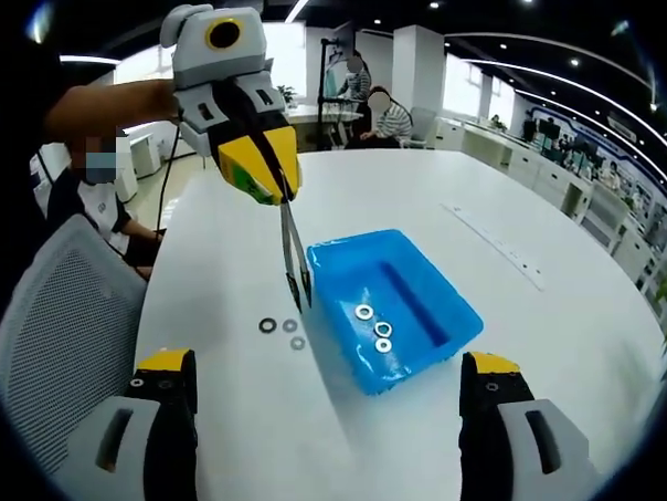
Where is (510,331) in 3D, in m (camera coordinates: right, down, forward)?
(0.224, 0.102, 0.219)

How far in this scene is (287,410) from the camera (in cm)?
16.3

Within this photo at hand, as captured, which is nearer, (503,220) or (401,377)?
(401,377)

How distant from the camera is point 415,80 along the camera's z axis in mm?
3107

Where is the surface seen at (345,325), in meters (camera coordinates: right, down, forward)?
(0.010, 0.062, 0.186)

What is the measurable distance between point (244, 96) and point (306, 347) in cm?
22.9

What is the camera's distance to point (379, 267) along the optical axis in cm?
30.5

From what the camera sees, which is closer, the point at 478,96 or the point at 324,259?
the point at 324,259

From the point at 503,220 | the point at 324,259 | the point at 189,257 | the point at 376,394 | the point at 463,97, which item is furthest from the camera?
the point at 463,97

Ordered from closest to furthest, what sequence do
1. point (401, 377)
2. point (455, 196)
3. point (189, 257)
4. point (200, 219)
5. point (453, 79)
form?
1. point (401, 377)
2. point (189, 257)
3. point (200, 219)
4. point (455, 196)
5. point (453, 79)

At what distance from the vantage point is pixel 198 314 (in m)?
0.235

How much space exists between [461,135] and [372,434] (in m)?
3.242

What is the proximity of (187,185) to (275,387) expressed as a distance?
607 millimetres

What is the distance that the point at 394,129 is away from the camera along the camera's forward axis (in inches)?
74.72

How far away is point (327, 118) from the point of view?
1932 mm

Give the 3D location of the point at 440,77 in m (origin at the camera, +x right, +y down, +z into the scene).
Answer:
(2.009, -3.233, 3.154)

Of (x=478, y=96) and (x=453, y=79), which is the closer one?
(x=453, y=79)

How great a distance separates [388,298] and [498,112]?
6.385 meters

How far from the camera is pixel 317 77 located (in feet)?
10.823

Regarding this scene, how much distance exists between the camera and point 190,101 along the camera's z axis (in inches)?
4.74

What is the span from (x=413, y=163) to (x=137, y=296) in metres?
0.812

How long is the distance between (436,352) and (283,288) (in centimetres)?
18.9

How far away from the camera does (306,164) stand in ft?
2.144
